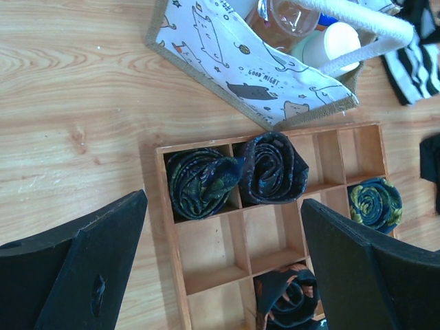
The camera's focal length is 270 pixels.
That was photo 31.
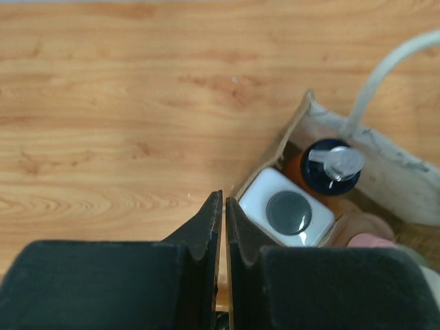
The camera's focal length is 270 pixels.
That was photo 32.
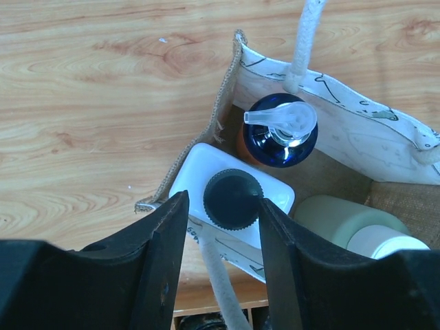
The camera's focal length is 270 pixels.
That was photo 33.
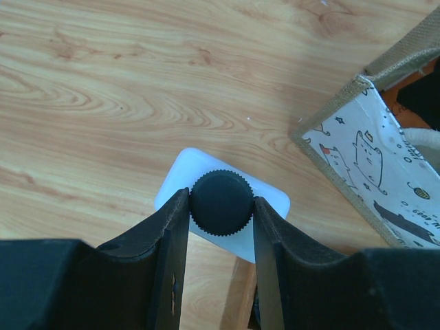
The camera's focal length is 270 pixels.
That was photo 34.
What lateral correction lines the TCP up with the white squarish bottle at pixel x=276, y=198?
Right: 3.2 cm
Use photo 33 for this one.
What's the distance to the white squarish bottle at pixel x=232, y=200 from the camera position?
~14.8 cm
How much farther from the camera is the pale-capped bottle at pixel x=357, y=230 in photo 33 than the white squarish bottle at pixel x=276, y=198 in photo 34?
4.3 cm
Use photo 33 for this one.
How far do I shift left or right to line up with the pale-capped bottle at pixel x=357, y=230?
Right: 10.4 cm
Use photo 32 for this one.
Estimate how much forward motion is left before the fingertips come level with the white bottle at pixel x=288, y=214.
~2.5 cm
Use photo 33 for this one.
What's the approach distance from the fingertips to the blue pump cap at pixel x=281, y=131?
~4.4 cm
